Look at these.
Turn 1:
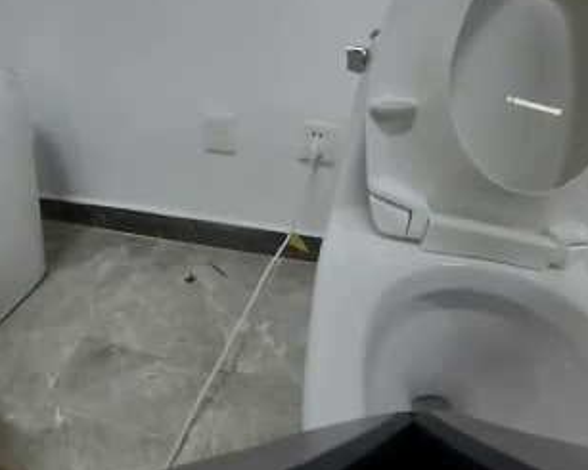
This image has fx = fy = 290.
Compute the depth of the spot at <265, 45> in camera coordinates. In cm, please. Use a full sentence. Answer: The spot at <265, 45> has a depth from the camera of 60.7 cm.
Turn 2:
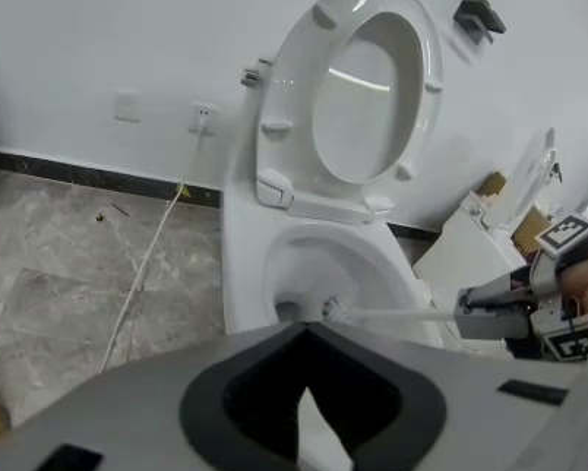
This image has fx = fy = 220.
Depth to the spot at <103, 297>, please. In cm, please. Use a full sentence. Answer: The range from the camera to the spot at <103, 297> is 48.4 cm.
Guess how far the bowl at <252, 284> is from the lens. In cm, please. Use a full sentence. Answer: The range from the camera to the bowl at <252, 284> is 27.1 cm.
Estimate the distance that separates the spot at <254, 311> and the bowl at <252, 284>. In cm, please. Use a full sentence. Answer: The estimated distance from the bowl at <252, 284> to the spot at <254, 311> is 3.5 cm.
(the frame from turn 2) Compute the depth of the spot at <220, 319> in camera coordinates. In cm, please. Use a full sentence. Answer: The spot at <220, 319> has a depth from the camera of 59.1 cm.
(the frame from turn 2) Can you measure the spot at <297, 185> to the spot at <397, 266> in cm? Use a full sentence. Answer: As the crow flies, the spot at <297, 185> to the spot at <397, 266> is 25.4 cm.
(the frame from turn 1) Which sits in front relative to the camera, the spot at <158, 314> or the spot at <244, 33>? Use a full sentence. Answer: The nearer to the camera, of the spot at <158, 314> and the spot at <244, 33>, is the spot at <244, 33>.
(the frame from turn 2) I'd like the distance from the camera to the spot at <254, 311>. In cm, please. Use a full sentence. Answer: The camera is separated from the spot at <254, 311> by 24.8 cm.
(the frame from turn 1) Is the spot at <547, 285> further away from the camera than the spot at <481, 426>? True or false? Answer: True.
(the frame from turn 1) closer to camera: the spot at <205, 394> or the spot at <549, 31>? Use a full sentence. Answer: When the spot at <205, 394> and the spot at <549, 31> are compared by distance to the camera, the closer is the spot at <549, 31>.
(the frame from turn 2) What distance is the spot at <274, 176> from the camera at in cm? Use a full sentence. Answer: From the lens, the spot at <274, 176> is about 35.7 cm away.
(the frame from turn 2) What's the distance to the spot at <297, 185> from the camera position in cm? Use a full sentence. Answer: By my estimate, the spot at <297, 185> is 38.5 cm from the camera.
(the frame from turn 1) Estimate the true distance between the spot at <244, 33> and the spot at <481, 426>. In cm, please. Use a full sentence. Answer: A string stretched from the spot at <244, 33> to the spot at <481, 426> would measure 76.0 cm.
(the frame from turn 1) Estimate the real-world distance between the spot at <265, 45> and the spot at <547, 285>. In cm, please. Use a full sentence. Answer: Measured point to point, the spot at <265, 45> and the spot at <547, 285> are 69.9 cm apart.
